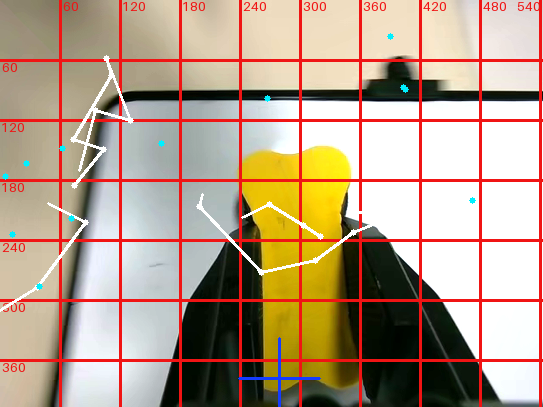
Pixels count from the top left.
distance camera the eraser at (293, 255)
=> Roughly 9.0 centimeters.
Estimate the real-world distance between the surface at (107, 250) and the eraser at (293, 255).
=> They're about 5.5 centimeters apart.
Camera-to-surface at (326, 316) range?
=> It's roughly 8.6 centimeters from the lens.
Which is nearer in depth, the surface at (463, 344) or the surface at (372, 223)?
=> The closer one is the surface at (463, 344).
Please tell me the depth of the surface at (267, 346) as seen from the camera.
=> It's about 8.5 centimeters away.
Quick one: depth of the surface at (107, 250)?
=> Approximately 9.9 centimeters.
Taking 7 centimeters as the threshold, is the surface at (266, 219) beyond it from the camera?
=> yes
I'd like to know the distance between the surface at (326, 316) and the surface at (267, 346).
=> I get 1.7 centimeters.
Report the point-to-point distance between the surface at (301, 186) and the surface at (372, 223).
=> Just about 3.0 centimeters.
